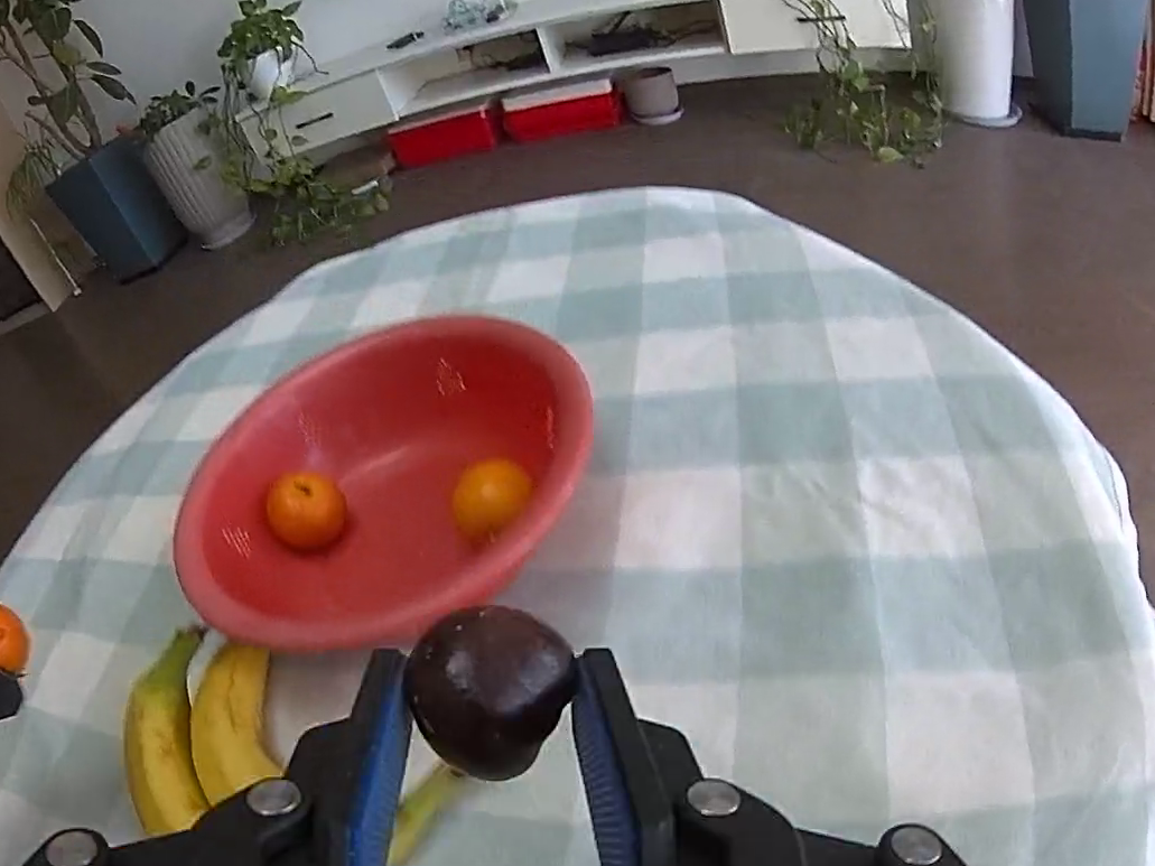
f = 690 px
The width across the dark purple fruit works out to 28 millimeters.
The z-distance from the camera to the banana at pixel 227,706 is 264 millimeters.
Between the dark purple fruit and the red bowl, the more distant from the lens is the red bowl.
